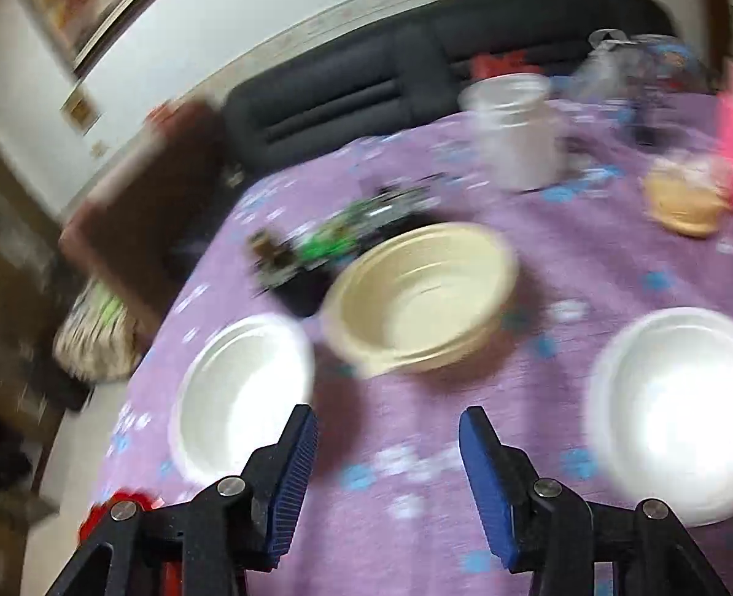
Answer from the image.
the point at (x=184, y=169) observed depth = 1448 mm
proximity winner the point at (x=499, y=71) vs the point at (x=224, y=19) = the point at (x=499, y=71)
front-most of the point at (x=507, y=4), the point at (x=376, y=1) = the point at (x=507, y=4)
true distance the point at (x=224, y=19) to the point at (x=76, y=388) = 2578 mm
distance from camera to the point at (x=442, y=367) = 275 mm
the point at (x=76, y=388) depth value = 2130 mm
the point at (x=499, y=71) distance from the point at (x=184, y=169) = 1301 mm
